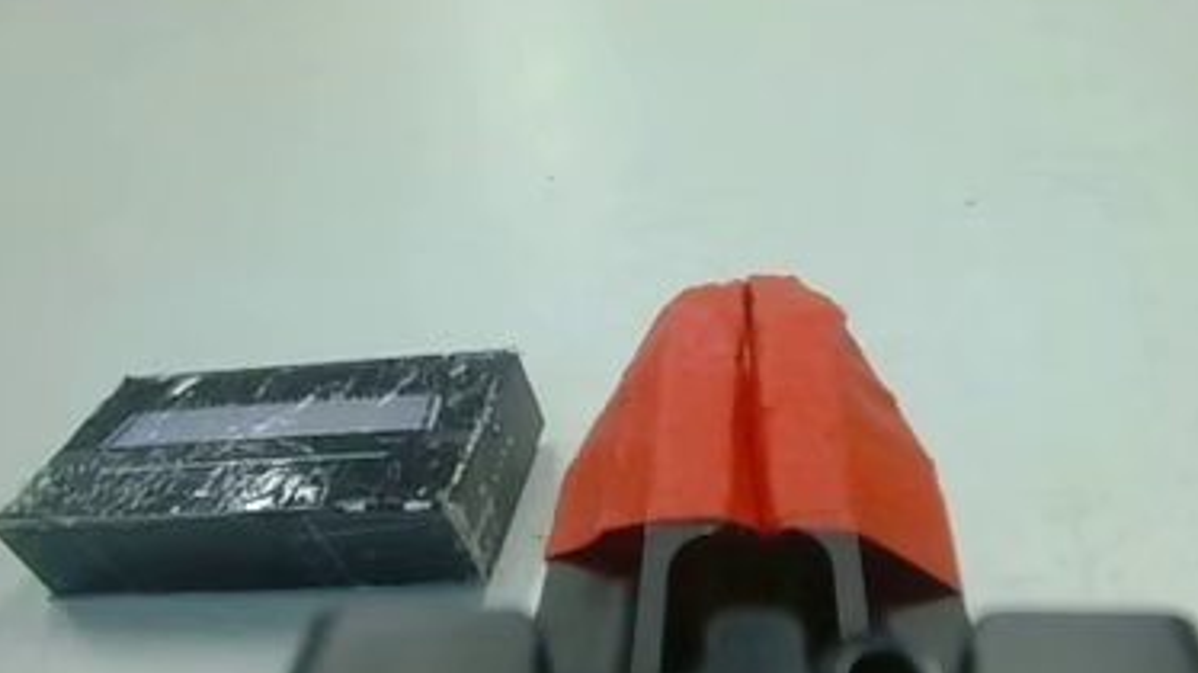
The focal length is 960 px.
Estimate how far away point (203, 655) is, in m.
0.21
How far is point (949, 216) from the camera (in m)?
0.32
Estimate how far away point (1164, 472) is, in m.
0.22
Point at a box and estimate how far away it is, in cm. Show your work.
Location: (232, 527)
Edge pixels: (22, 492), (530, 462)
Apparent span = sqrt((530 - 22)^2 + (492 - 462)^2) = 509 px
Physical span ≈ 11.8 cm
Depth = focal length * physical span / apparent span = 960 * 11.8 / 509 = 22.3 cm
